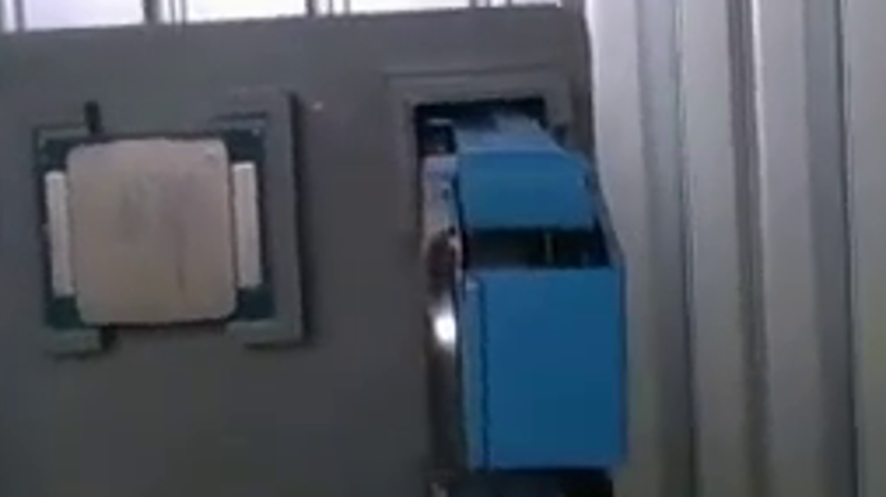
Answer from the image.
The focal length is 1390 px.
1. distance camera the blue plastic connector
0.177 m.
